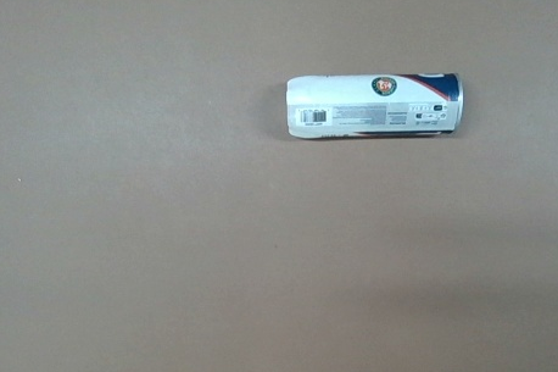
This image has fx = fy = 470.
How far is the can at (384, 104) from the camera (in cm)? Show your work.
True span ≈ 21.0 cm
Endpoints: (288, 107), (462, 103)
Apparent span = sqrt((462 - 288)^2 + (107 - 103)^2) = 174 px
Distance = focal length * true span / apparent span = 470 * 21.0 / 174 = 56.7 cm
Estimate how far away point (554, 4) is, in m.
0.61
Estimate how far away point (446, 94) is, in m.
0.56
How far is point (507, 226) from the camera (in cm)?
66.4
